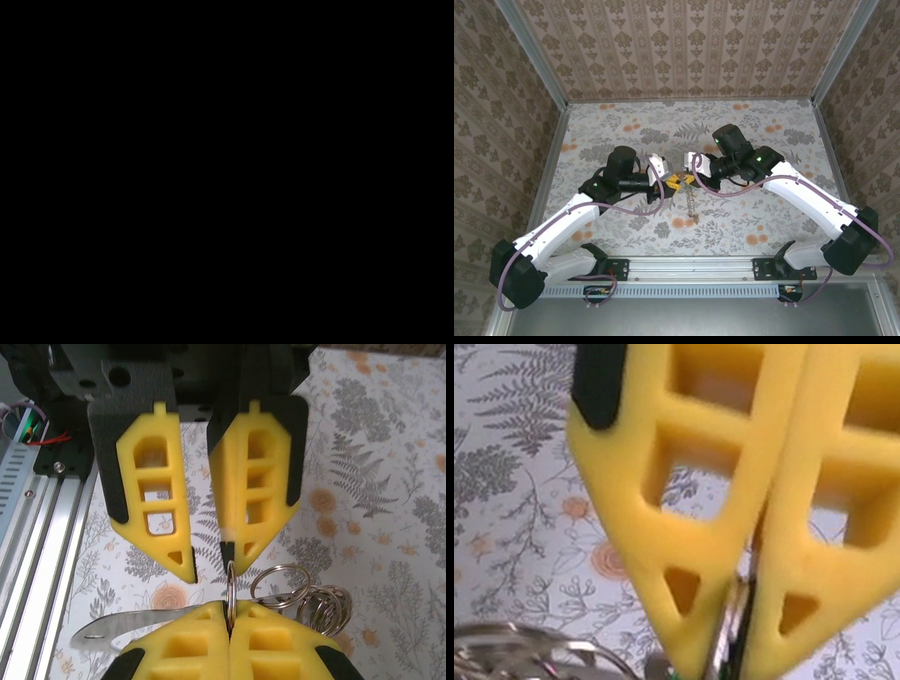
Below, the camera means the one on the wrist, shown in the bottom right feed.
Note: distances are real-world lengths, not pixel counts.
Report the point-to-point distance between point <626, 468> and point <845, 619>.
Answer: Approximately 3.4 centimetres
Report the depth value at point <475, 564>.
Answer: Approximately 42.4 centimetres
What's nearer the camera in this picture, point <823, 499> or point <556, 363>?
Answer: Point <823, 499>
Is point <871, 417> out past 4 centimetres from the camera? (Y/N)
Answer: Y
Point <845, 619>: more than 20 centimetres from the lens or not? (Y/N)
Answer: N
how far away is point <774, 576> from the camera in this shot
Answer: Approximately 8.3 centimetres
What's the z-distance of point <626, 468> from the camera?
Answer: Approximately 8.3 centimetres
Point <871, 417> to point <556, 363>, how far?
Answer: Approximately 53.0 centimetres
